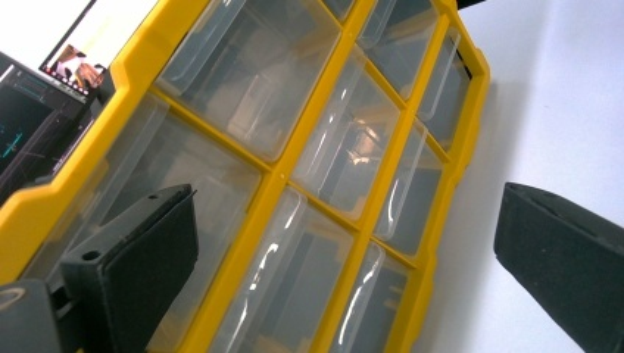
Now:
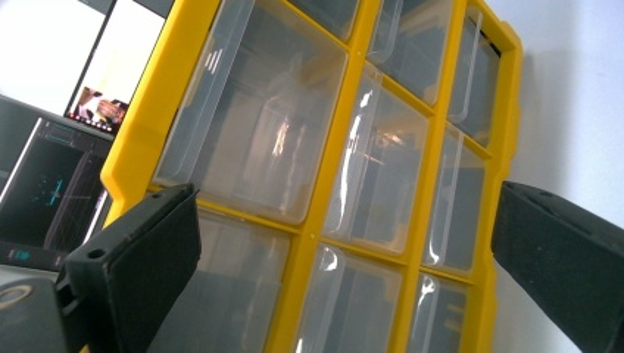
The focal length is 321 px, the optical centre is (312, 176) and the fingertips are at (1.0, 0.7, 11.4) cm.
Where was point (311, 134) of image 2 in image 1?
[296, 93]
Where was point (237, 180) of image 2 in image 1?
[227, 118]
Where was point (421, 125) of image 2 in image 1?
[393, 116]
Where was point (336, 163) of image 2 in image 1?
[314, 121]
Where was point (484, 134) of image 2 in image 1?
[447, 142]
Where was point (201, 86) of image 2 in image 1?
[214, 15]
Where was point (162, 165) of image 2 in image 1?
[167, 70]
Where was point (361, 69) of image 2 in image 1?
[349, 49]
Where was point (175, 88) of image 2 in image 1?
[191, 11]
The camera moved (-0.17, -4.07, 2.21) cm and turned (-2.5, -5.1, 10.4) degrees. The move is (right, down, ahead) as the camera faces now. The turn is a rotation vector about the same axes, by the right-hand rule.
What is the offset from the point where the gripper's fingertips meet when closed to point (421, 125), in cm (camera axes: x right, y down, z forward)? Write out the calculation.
In image 1: (393, 116)
Lens distortion: small
Corrected for the turn = (393, 116) rotated by (2.5, 5.1, -10.4) degrees = (411, 83)
Shift in y = 83 - 125 = -42 px
Pixels from centre = 83 - 176 = -93 px
Depth = (focal length * move down - pixels from centre * move ahead) / shift = (321 * (-4.07) - (-93) * 2.21) / (-42) = (-1306.47 - (-205.53)) / (-42) = -1100.94 / (-42) = 26.2 cm
Right of the camera = (x - centre x) * depth / focal length = (421 - 312) * 26.2 / 321 = 8.9 cm
Down from the camera = (y - centre y) * depth / focal length = (125 - 176) * 26.2 / 321 = -4.2 cm
From the fingertips = (right, down, depth) - fingertips = (8.9, -4.2, 26.2) - (1.0, 0.7, 11.4) = (7.9, -4.9, 14.8) cm
Between the fingers? no
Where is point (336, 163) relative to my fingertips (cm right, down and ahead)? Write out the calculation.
In image 1: (314, 121)
Lens distortion: small
Corrected for the turn = (314, 121) rotated by (2.5, 5.1, -10.4) degrees = (331, 104)
Shift in y = 104 - 163 = -59 px
Pixels from centre = 104 - 176 = -72 px
Depth = (focal length * move down - pixels from centre * move ahead) / shift = (321 * (-4.07) - (-72) * 2.21) / (-59) = (-1306.47 - (-159.12)) / (-59) = -1147.35 / (-59) = 19.4 cm
Right of the camera = (x - centre x) * depth / focal length = (336 - 312) * 19.4 / 321 = 1.5 cm
Down from the camera = (y - centre y) * depth / focal length = (163 - 176) * 19.4 / 321 = -0.8 cm
From the fingertips = (right, down, depth) - fingertips = (1.5, -0.8, 19.4) - (1.0, 0.7, 11.4) = (0.5, -1.5, 8.0) cm
Between the fingers? no
